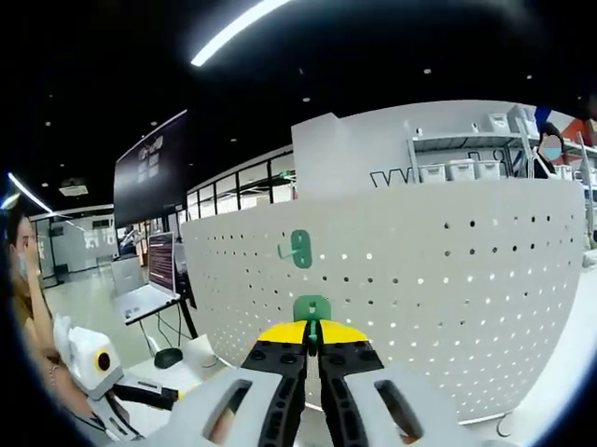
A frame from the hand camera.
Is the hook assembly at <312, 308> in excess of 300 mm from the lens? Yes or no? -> No.
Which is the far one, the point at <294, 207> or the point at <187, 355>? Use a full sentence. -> Between the point at <294, 207> and the point at <187, 355>, the more distant from the lens is the point at <187, 355>.
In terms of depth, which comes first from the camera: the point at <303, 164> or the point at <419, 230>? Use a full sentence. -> Measured from the camera, the closer of the point at <303, 164> and the point at <419, 230> is the point at <419, 230>.
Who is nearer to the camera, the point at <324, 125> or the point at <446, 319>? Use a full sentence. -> Of the point at <324, 125> and the point at <446, 319>, the shallower in depth is the point at <446, 319>.
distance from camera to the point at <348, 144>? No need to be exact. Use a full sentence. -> From the viewpoint of this photo, the point at <348, 144> is 2558 mm away.
